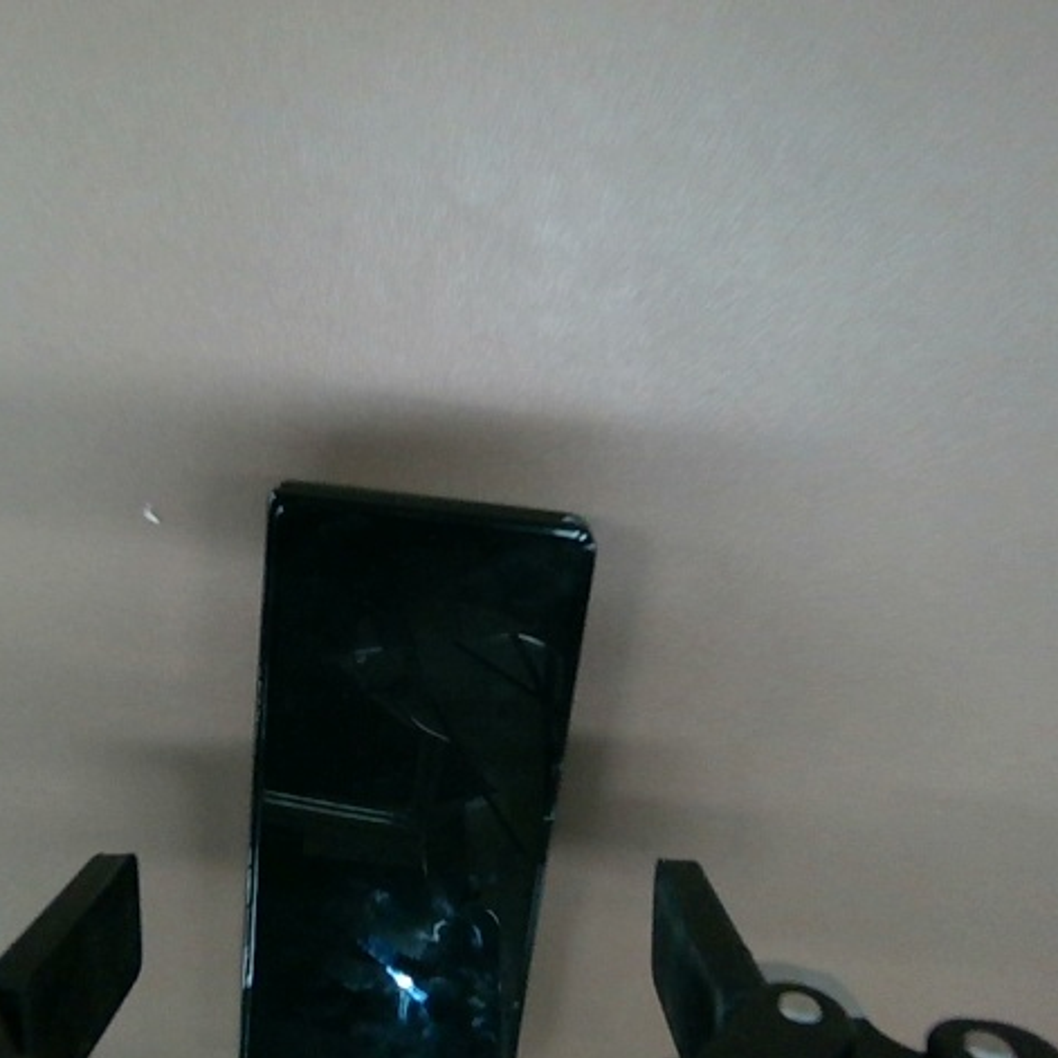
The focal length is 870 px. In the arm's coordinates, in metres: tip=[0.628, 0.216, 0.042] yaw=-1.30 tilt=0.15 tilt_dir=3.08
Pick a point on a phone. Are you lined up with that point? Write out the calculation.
Phone: pixel (414, 762)
Going straight down, the gripper lands at: (411, 810)
Offset right in the picture ≈ 0.001 m
Offset up in the picture ≈ 0.011 m
Picture right, in the arm's axes = (cos(yaw), sin(yaw)) = (cos(-1.30), sin(-1.30)) = (0.267, -0.964)
Picture up, in the arm's axes = (-sin(yaw), cos(yaw)) = (0.964, 0.267)
Move = offset right × picture right + offset up × picture up = 0.001 × (0.267, -0.964) + 0.011 × (0.964, 0.267) = (0.011, 0.002) m
Target = tip + move = (0.628, 0.216) + (0.011, 0.002) = (0.639, 0.218) m
Distance to move = √(0.011² + 0.002²) = 0.011 m
Lined up (within 0.02 m)? 0.011 < 0.02, so yes
